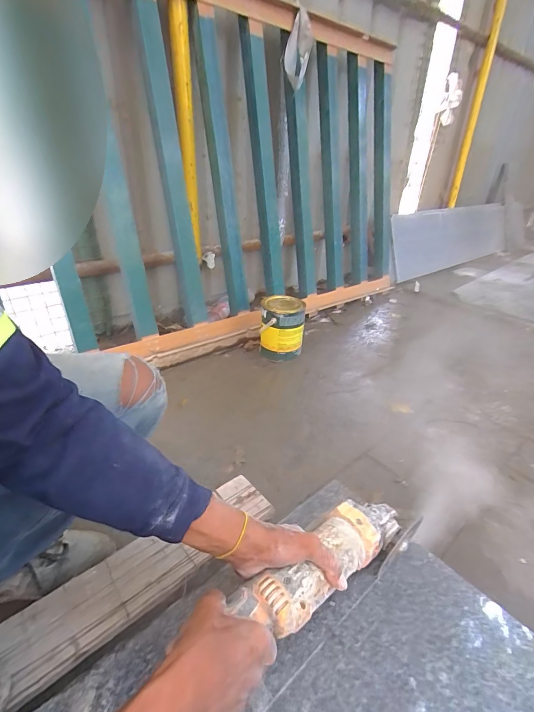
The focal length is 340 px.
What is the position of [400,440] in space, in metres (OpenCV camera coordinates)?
(0.367, 0.233, 0.943)

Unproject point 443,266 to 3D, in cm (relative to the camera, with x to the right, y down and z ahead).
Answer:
(122.8, -62.2, 238.7)

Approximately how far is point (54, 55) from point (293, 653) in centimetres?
127.5

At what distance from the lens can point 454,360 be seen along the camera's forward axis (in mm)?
1288

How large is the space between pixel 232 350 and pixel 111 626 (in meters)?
0.99

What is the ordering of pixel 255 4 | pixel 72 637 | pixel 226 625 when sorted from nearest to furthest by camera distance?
pixel 226 625, pixel 72 637, pixel 255 4

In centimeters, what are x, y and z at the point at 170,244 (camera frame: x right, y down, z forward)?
(-38.0, -43.8, 134.9)

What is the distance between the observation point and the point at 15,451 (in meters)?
0.26

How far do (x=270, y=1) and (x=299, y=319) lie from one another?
99.3cm

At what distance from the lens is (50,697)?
35.6cm

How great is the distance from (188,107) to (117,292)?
68.1 cm

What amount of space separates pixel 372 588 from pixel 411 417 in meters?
0.66

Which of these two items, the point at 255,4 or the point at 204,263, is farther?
the point at 204,263

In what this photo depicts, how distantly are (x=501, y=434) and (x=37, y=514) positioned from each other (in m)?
1.09

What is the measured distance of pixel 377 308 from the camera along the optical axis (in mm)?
1801

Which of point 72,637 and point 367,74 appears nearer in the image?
point 72,637

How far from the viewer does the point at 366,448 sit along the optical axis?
91.9cm

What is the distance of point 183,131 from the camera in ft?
3.88

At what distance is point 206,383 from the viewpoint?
1.15m

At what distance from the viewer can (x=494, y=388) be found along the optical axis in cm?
116.2

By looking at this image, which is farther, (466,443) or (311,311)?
(311,311)

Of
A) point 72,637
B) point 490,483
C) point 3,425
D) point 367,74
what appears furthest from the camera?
point 367,74

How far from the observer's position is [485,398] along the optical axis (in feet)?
3.65
